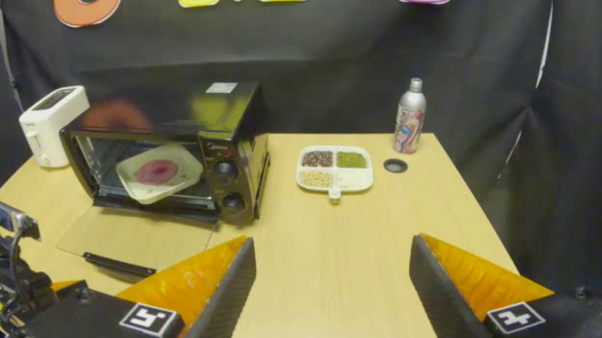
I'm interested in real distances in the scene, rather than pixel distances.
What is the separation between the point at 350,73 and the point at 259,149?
386 mm

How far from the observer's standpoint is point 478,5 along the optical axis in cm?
64.7

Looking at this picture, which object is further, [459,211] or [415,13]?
[415,13]

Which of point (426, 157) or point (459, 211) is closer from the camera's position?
point (459, 211)

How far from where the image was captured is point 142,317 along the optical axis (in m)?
0.076

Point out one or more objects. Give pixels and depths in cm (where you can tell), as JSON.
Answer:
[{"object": "divided snack tray", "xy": [334, 169], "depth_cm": 64.0}, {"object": "bottle", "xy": [411, 117], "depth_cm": 64.3}, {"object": "small dark ring", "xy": [396, 164]}, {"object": "plate", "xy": [159, 172], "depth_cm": 54.4}]

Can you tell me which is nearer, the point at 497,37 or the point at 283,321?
the point at 283,321

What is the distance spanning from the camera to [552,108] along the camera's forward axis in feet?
2.329

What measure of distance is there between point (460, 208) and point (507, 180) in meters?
0.642

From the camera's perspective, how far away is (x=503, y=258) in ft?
1.360

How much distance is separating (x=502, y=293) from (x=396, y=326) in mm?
330

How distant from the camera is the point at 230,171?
44.7cm

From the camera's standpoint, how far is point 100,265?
38.5 cm

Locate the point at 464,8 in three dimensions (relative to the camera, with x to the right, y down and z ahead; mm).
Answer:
(450, -489, 657)

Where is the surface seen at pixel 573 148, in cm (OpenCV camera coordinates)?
(77.0, -2.6, 63.1)

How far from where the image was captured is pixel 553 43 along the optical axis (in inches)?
25.21

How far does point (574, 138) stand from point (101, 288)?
3.776 ft

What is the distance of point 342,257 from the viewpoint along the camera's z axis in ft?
1.531
